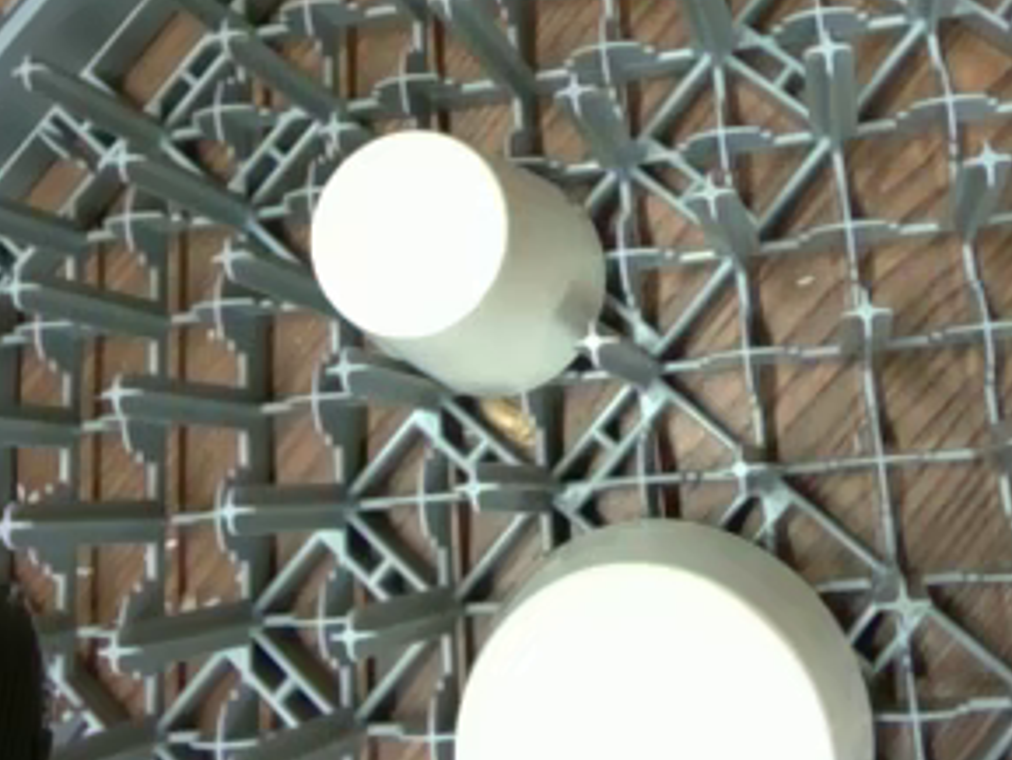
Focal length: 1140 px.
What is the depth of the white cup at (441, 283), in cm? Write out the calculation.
Actual size ≈ 6.1 cm
Edges: (400, 359), (507, 166)
Size in pixels = √((507 - 400)² + (359 - 166)²) = 221 px
Distance from the camera = focal length × actual size / size in pixels = 1140 × 6.1 / 221 = 31.5 cm
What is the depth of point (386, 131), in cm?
43.7
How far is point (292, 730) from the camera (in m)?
0.350
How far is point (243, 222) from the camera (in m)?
0.428
